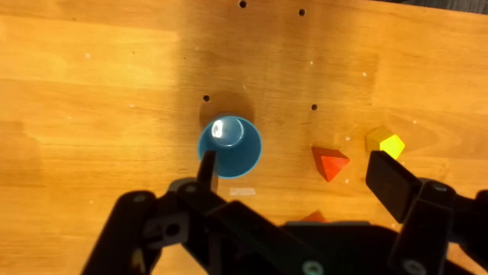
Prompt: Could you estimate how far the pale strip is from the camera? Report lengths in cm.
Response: 44.7cm.

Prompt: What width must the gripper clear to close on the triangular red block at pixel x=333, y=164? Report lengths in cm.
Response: 5.5cm.

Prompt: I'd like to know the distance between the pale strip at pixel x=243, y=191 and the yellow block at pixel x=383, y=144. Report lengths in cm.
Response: 22.8cm.

